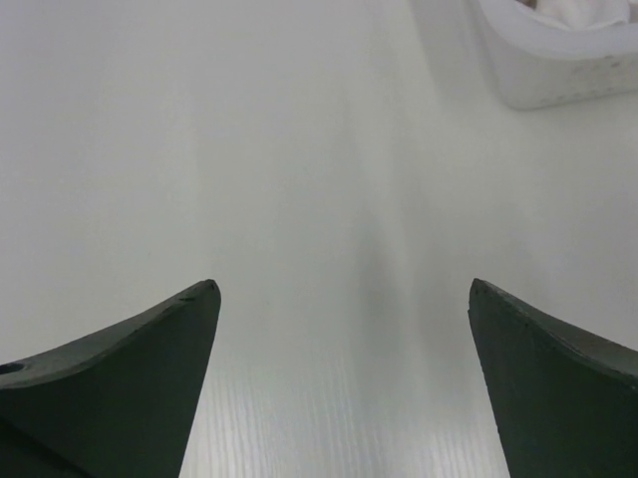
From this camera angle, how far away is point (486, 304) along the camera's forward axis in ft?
0.425

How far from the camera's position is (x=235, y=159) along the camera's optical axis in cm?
30.8

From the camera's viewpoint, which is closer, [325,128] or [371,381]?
[371,381]

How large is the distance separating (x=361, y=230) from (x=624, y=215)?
0.532 ft

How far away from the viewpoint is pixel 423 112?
11.59 inches

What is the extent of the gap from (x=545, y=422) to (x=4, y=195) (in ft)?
1.241

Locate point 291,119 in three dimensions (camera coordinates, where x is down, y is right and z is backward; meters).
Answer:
(-0.086, -0.019, -0.310)

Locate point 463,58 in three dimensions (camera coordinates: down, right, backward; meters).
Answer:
(-0.130, 0.103, -0.302)

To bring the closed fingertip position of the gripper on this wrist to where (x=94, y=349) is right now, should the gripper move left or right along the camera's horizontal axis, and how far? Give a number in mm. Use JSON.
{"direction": "left", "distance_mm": 54}

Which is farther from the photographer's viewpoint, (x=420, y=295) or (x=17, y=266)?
(x=17, y=266)

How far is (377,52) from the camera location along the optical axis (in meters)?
0.316

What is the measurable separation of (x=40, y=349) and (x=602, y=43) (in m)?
0.359

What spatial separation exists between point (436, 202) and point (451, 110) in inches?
2.74

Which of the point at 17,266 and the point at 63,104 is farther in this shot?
the point at 63,104

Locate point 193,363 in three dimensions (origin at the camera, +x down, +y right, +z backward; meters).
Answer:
(0.037, -0.036, -0.128)

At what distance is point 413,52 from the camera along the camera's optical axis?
31.1 centimetres

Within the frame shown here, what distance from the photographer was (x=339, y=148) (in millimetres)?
297

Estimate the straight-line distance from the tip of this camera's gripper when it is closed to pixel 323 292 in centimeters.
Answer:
12.1

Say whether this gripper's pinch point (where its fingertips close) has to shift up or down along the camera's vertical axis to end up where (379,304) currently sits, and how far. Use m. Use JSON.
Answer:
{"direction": "down", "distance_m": 0.022}

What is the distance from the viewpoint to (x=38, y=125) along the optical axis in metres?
0.347

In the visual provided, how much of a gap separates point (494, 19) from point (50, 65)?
349mm

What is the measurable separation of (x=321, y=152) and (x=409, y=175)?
0.205 feet

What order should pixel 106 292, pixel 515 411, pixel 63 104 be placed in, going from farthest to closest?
pixel 63 104
pixel 106 292
pixel 515 411

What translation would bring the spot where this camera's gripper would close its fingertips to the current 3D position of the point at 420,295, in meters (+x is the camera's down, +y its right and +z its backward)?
(0.016, 0.053, -0.109)

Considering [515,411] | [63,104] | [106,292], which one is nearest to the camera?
[515,411]

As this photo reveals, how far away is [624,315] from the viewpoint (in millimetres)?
234

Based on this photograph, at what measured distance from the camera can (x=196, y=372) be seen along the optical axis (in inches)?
5.15
